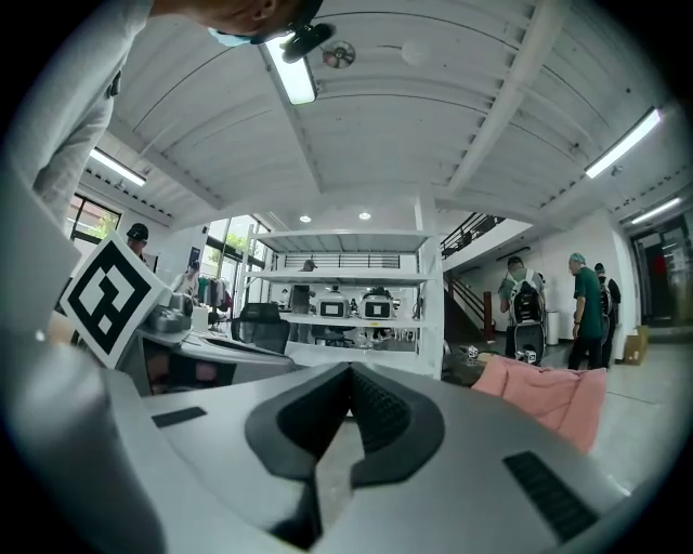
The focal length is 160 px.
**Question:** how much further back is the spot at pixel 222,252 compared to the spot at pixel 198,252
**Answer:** 2.8 feet

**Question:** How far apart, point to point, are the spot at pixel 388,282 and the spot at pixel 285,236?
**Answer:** 4.0 feet

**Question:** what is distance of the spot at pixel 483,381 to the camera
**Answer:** 2.1 feet

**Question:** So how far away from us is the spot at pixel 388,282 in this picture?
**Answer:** 5.8 feet

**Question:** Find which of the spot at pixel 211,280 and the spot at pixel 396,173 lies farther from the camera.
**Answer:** the spot at pixel 211,280

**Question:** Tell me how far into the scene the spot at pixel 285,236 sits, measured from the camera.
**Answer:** 5.3 feet

